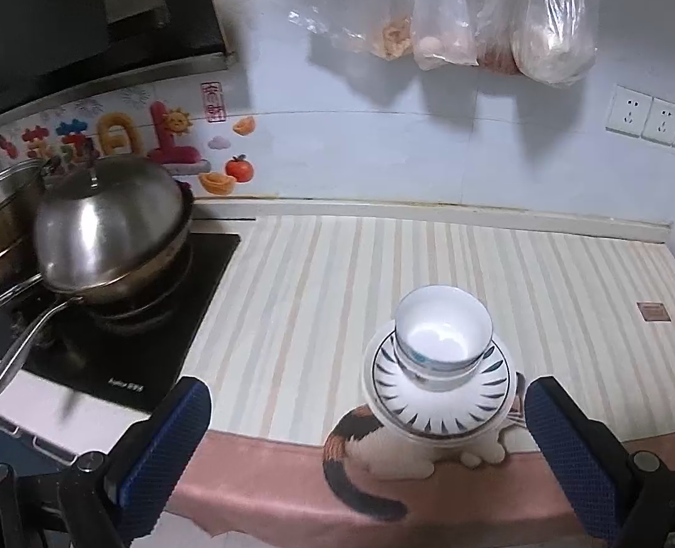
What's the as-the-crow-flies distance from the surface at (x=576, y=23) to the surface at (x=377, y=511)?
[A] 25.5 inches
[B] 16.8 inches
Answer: [A] 25.5 inches
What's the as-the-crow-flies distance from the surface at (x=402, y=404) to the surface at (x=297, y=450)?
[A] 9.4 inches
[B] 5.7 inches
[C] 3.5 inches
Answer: [B] 5.7 inches
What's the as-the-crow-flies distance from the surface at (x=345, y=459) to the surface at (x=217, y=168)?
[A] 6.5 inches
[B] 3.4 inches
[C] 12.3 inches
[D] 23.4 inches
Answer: [D] 23.4 inches
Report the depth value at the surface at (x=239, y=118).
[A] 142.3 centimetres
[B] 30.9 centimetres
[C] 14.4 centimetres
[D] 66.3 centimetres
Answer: [D] 66.3 centimetres
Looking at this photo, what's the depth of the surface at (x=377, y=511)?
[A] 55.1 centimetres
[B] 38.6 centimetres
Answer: [B] 38.6 centimetres
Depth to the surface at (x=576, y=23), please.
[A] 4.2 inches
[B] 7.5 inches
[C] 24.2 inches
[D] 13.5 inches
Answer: [D] 13.5 inches
